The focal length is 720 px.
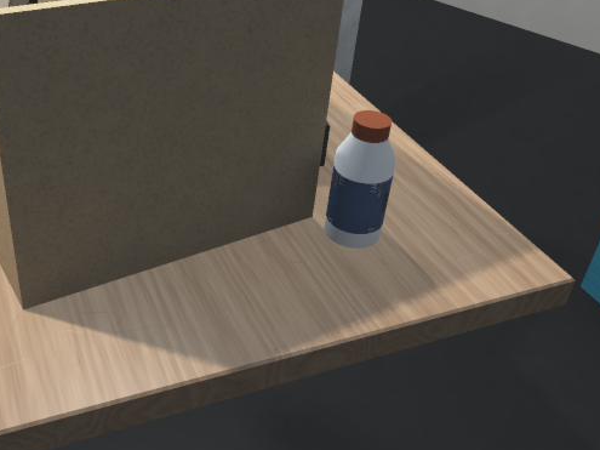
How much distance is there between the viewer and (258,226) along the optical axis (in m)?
0.610

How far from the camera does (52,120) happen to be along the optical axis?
0.442 m

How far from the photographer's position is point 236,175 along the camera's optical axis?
1.845ft

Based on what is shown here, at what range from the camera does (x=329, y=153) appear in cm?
73.9

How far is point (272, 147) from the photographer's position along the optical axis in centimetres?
56.8

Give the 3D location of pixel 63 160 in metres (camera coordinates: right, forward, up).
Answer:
(-0.156, 0.463, 0.042)

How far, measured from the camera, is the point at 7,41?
39.8 centimetres

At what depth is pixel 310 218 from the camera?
25.26 inches

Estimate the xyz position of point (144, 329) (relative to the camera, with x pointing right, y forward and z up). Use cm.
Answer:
(-11.1, 51.0, -7.5)

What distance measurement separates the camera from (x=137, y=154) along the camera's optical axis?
0.495 m

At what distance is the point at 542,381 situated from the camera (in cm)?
181.0

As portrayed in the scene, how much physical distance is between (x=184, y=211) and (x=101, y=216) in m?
0.070

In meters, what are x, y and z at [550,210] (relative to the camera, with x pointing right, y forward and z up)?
(0.823, 2.441, 0.049)
